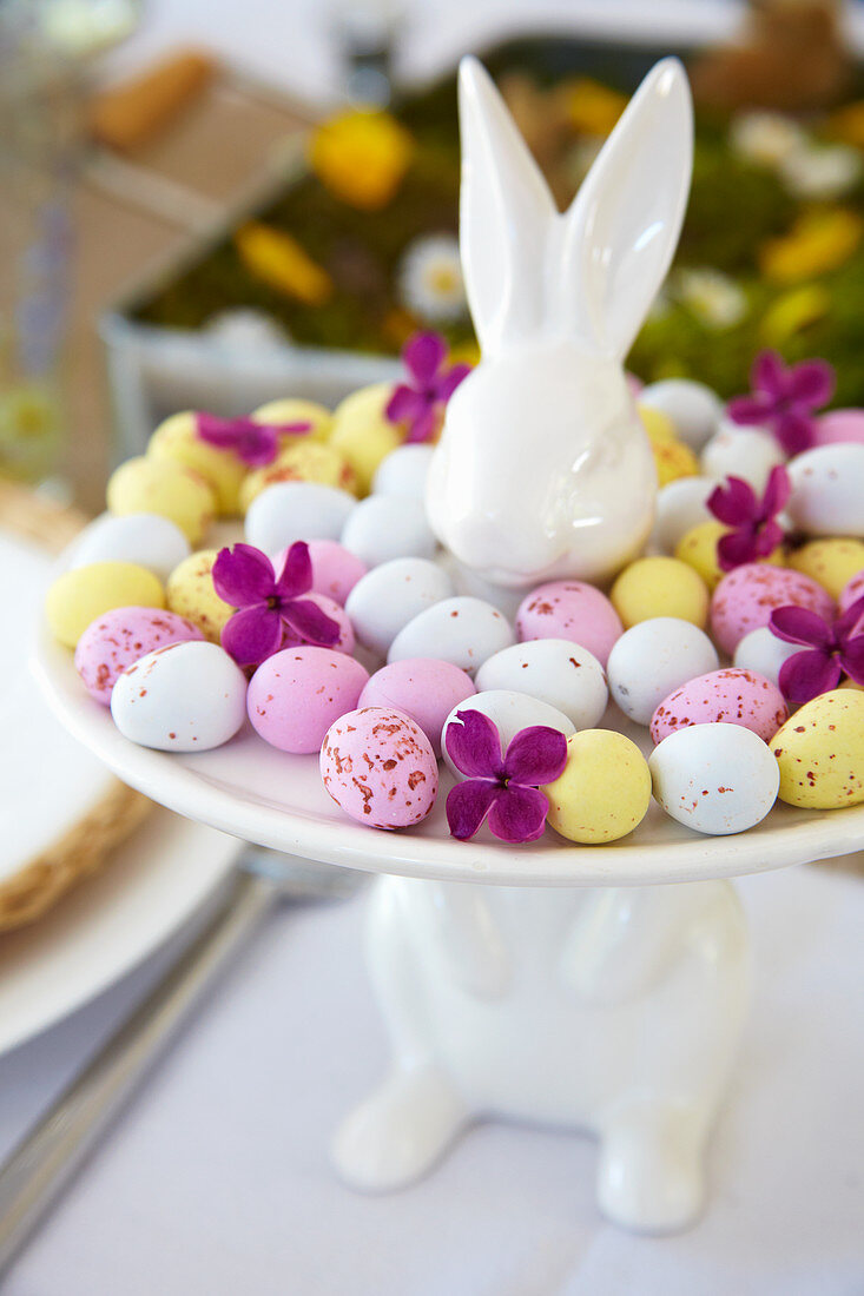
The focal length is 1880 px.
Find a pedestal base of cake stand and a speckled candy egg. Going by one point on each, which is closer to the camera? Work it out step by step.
Pedestal base of cake stand: at (555, 1027), depth ≈ 45.9 cm
Speckled candy egg: at (180, 699), depth ≈ 36.9 cm
Comparison: 36.9 < 45.9
Closer to the camera: speckled candy egg
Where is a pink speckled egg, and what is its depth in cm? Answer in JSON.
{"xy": [723, 703], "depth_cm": 36.9}
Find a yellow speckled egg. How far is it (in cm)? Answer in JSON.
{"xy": [98, 596], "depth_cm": 40.0}
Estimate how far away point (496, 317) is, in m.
0.395
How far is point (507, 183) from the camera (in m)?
0.390
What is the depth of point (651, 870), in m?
0.343
